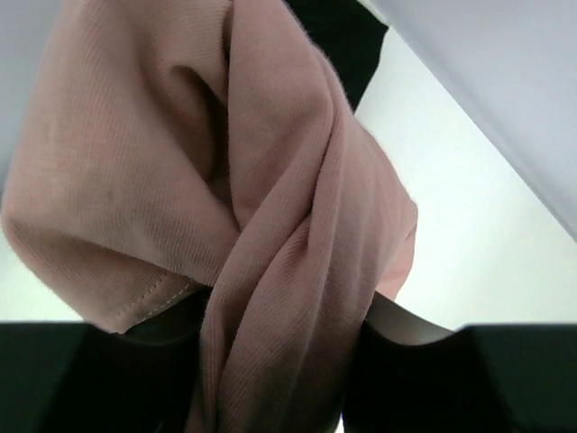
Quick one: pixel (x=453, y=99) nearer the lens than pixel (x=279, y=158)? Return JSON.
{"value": false}
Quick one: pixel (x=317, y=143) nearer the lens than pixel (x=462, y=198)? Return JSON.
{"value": true}
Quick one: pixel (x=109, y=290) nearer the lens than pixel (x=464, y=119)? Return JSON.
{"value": true}
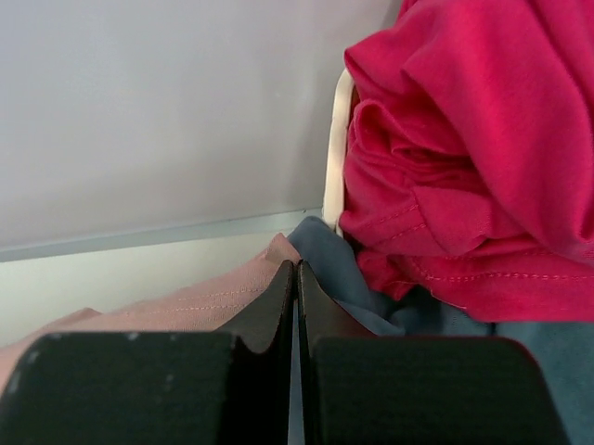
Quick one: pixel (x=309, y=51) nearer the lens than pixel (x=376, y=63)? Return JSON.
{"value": false}
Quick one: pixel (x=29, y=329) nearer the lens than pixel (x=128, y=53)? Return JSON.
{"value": false}
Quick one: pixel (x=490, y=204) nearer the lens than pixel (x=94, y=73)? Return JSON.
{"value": true}
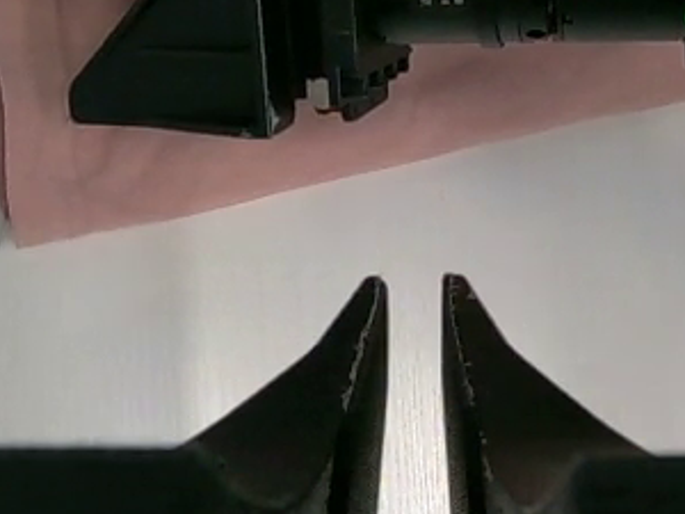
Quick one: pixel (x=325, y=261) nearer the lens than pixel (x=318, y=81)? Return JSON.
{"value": false}
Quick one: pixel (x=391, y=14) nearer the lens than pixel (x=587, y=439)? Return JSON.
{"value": false}
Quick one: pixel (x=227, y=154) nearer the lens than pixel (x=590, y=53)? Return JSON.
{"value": true}
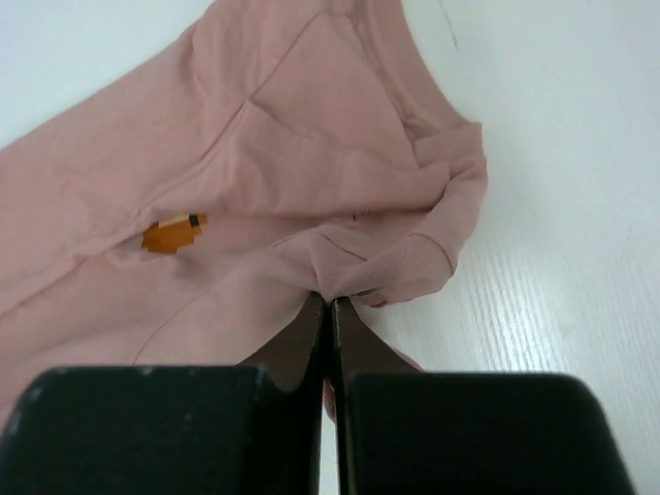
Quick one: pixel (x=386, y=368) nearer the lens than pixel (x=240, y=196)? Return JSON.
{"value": true}
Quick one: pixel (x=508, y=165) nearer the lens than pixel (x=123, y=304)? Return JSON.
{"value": true}
